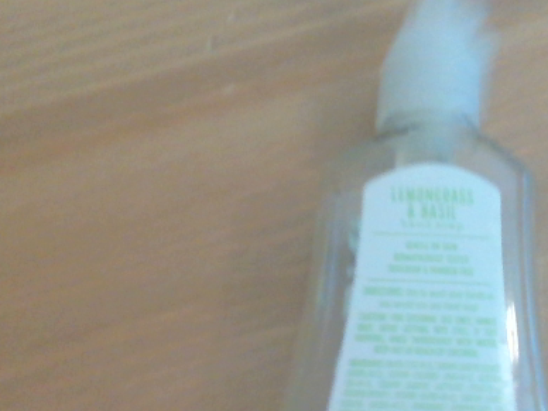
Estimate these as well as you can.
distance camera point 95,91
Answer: The camera is 256 millimeters from point 95,91.
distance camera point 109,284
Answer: The camera is 238 millimeters from point 109,284.
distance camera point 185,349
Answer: The camera is 232 millimeters from point 185,349.
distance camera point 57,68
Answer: The camera is 259 millimeters from point 57,68.
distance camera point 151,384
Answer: The camera is 229 millimeters from point 151,384.
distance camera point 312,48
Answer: The camera is 258 millimeters from point 312,48.
